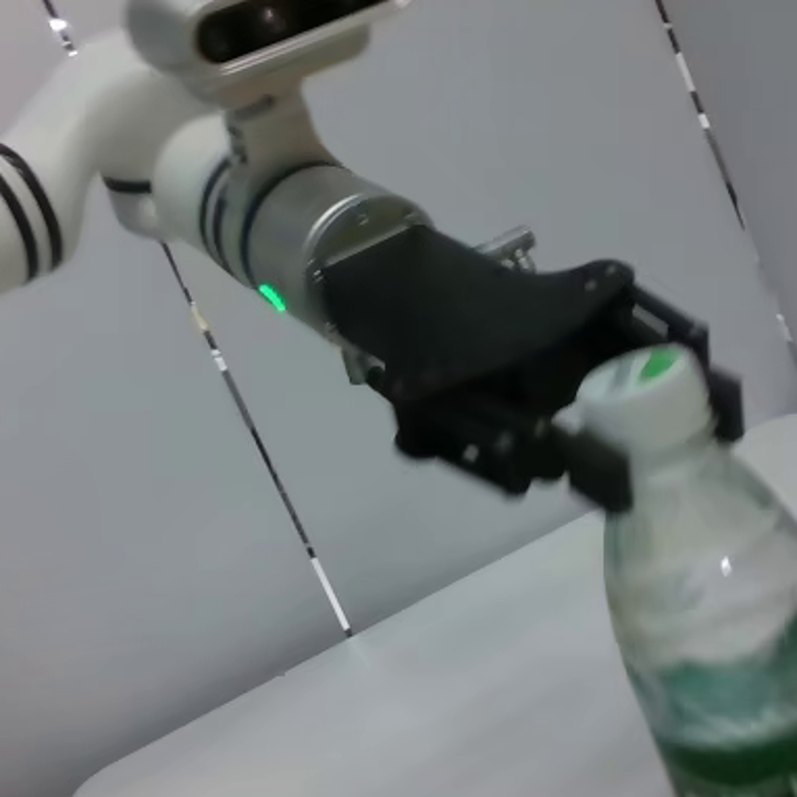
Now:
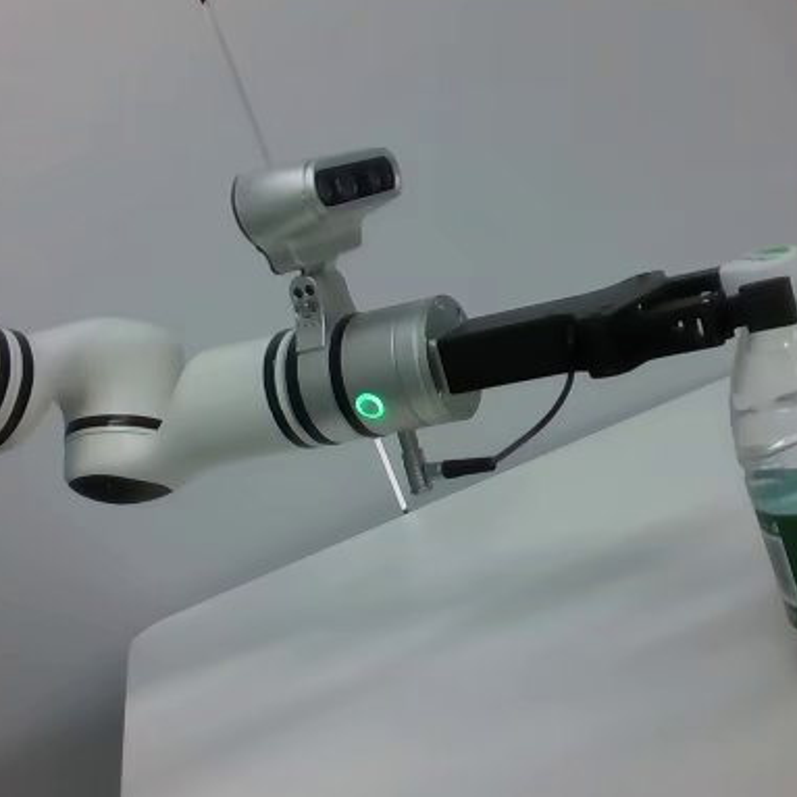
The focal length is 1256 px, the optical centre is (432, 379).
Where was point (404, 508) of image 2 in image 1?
[347, 629]
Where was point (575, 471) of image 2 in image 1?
[514, 584]
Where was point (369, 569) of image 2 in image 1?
[312, 701]
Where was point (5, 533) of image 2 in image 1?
out of view
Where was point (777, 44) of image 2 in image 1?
[676, 155]
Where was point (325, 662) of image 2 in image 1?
out of view
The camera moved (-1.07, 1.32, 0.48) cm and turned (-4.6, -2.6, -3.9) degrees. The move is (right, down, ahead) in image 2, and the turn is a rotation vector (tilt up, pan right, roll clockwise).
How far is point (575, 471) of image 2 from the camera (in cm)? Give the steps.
Same point in image 1: (514, 584)
Lens distortion: small
With the camera's turn undone = (514, 584) rotated by (4.6, 2.6, 3.9) degrees = (560, 489)
Disparity in y = 489 - 471 = 18 px
Pixels from centre = 489 - 379 = 110 px
Depth = (focal length × move down - pixels from centre × move ahead) / disparity = (1256 × 1.32 - 110 × 0.48) / 18 = (1657.92 - 52.8) / 18 = 1605.12 / 18 = 89.2 cm
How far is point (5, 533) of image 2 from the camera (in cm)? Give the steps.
Same point in image 1: out of view, so can't triangulate
Depth by eye ≈ 88.0 cm
